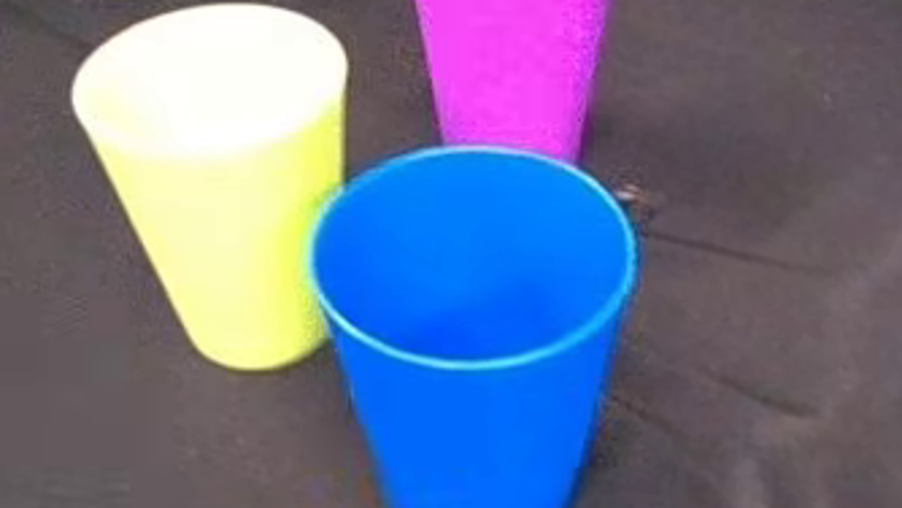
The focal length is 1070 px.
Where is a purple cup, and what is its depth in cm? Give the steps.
Pixel: (519, 33)
Edge pixels: (417, 2), (604, 28)
Span in pixels = √((604 − 417)² + (28 − 2)²) = 189 px
True span ≈ 5.5 cm
Depth = focal length × true span / span in pixels = 1070 × 5.5 / 189 = 31.1 cm
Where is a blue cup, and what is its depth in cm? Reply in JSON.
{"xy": [471, 266], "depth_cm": 24.8}
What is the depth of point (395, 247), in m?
0.24
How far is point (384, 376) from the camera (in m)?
0.19
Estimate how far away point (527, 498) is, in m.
0.23
